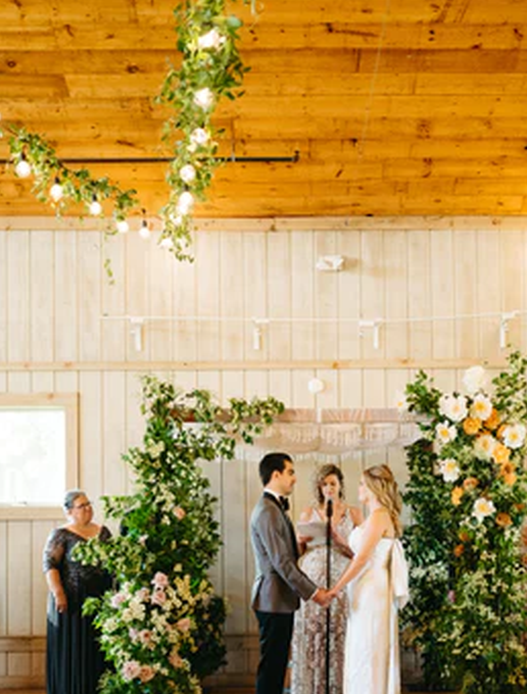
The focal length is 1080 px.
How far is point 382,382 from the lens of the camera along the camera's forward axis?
863 cm

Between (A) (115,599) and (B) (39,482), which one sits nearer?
(A) (115,599)

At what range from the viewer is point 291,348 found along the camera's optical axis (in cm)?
869

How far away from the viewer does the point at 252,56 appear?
715 cm

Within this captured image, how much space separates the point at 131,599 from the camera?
5.91 metres

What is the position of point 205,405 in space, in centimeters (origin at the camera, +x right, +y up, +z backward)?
(-36, -36, -673)

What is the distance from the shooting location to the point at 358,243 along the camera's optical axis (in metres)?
8.85

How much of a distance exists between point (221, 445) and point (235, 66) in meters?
2.78

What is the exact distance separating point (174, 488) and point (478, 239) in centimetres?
382

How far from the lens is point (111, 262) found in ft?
29.2

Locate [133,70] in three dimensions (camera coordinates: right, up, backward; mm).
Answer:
(-822, 1755, -7253)

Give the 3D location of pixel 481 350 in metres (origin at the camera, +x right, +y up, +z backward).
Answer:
(1.74, -0.02, -8.64)

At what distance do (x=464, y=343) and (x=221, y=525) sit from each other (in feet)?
7.95

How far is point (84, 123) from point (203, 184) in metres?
2.45

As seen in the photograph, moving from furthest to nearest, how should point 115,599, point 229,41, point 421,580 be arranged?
point 421,580 > point 115,599 > point 229,41

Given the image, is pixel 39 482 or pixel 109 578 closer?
pixel 109 578

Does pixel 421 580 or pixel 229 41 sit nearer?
pixel 229 41

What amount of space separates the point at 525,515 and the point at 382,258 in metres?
3.05

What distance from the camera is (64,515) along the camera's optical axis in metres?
8.50

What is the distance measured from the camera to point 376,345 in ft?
28.4

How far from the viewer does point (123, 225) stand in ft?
21.6

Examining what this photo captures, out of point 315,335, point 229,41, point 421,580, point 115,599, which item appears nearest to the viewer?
point 229,41

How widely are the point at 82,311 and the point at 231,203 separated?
146 centimetres
